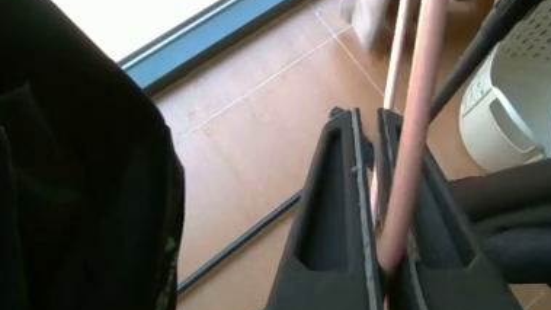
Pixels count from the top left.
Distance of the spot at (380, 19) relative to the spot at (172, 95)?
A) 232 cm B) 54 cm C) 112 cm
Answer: B
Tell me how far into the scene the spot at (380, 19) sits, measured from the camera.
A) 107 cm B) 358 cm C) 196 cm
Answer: A
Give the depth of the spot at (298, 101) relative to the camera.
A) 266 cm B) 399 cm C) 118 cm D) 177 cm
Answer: C
